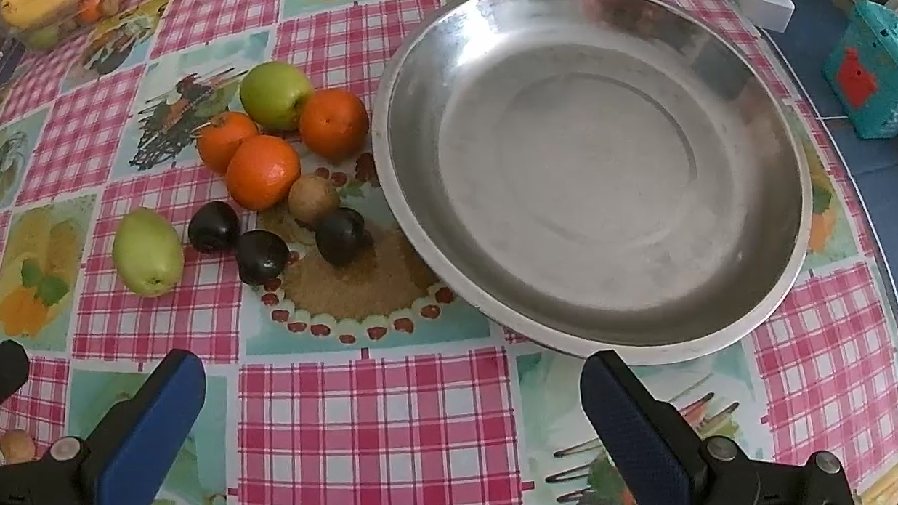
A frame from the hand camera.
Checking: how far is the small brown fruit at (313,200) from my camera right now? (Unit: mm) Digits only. 206
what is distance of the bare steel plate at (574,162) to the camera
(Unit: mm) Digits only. 219
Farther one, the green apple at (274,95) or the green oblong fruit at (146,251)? green apple
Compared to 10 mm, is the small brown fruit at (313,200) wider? Yes.
